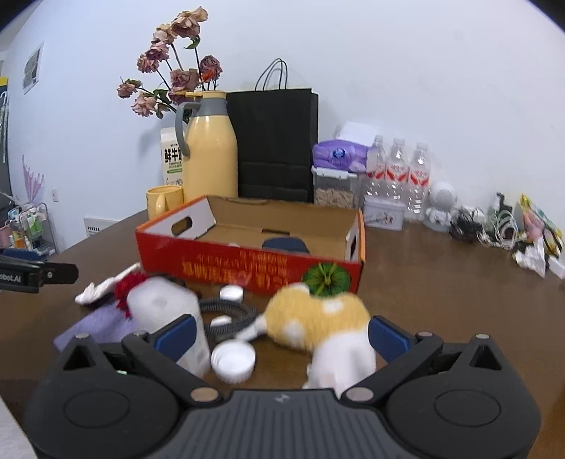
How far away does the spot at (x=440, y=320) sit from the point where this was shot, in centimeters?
28.7 centimeters
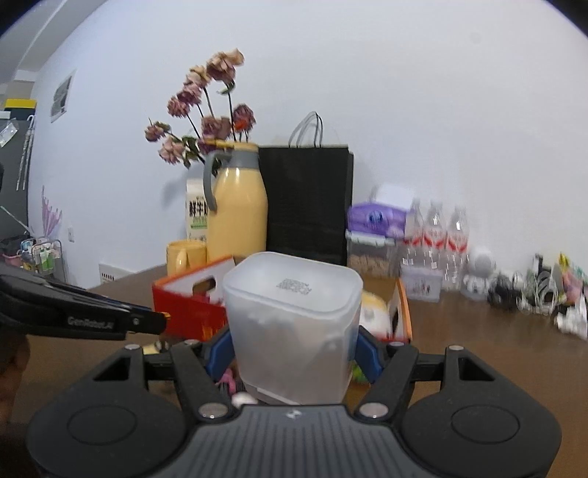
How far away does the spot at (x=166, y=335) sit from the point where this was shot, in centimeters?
34.2 centimeters
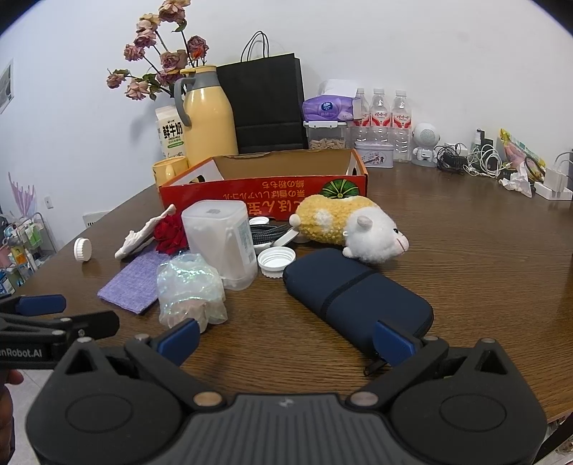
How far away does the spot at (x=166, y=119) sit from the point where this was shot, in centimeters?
63.8 centimeters
